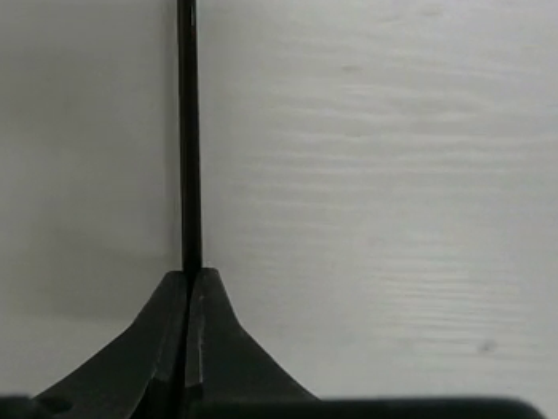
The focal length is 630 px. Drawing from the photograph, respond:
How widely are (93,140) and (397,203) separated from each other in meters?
0.07

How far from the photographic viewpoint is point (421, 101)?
0.485 ft

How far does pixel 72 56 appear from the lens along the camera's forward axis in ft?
0.45

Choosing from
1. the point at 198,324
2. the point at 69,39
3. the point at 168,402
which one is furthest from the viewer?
the point at 69,39

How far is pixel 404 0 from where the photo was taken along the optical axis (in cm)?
14.0

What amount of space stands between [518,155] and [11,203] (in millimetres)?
121

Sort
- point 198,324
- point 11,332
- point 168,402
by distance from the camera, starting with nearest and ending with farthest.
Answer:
point 168,402 → point 198,324 → point 11,332

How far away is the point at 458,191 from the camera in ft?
0.51

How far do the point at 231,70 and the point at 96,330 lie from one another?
7.4cm

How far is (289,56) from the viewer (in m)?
0.14

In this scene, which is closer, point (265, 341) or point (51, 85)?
point (51, 85)

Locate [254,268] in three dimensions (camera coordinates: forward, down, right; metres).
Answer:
(0.157, 0.015, -0.006)

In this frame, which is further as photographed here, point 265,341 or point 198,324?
point 265,341

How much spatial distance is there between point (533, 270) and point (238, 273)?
0.07 m

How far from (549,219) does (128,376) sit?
118 mm

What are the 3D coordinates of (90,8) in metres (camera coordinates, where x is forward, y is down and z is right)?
(0.133, -0.044, -0.041)

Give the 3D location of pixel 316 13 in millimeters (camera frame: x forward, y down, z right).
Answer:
(139, -43, 8)

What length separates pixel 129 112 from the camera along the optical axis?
14.1cm

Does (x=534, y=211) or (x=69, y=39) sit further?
(x=534, y=211)

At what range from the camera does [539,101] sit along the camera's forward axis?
0.496ft

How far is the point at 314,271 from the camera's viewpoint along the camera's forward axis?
0.16 metres

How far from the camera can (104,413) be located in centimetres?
6.8

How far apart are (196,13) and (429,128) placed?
2.34 inches
